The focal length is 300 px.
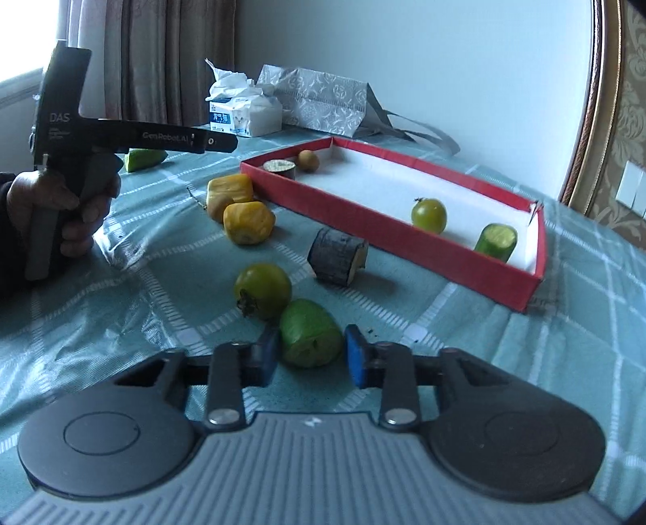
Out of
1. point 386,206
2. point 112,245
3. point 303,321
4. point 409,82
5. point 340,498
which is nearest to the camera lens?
point 340,498

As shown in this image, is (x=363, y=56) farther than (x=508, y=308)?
Yes

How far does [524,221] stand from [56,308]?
1.593ft

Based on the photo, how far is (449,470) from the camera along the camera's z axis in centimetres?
3.9

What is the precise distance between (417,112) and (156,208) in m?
0.70

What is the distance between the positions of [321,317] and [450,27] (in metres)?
0.80

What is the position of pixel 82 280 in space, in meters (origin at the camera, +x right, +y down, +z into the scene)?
(-0.186, 0.019, 0.192)

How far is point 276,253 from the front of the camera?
0.24m

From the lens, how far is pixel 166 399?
6.0 cm

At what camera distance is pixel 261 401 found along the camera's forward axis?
0.14 m

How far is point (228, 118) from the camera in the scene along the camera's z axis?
0.54 m

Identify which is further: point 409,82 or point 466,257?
point 409,82

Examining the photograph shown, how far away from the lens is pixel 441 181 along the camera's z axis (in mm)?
362

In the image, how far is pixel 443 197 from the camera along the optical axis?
345 mm

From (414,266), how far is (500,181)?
14.35 inches

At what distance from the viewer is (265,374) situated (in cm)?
9.0

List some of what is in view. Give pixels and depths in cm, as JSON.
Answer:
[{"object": "red tray", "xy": [403, 229], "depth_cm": 22.4}, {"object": "dark cut chunk", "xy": [338, 257], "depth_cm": 19.6}, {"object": "brown fruit", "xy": [308, 160], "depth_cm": 37.3}, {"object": "green tomato", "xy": [429, 215], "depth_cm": 26.0}]

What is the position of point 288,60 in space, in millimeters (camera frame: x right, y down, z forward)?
(-82, -702, 909)
